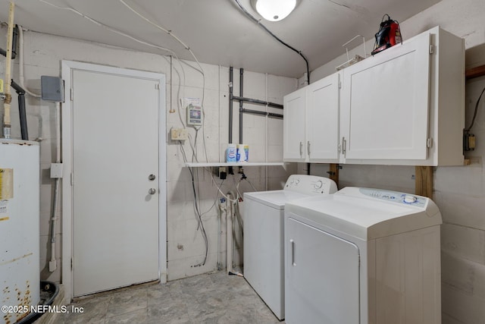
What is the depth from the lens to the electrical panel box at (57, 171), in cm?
183.8
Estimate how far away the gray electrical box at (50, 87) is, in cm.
179.6
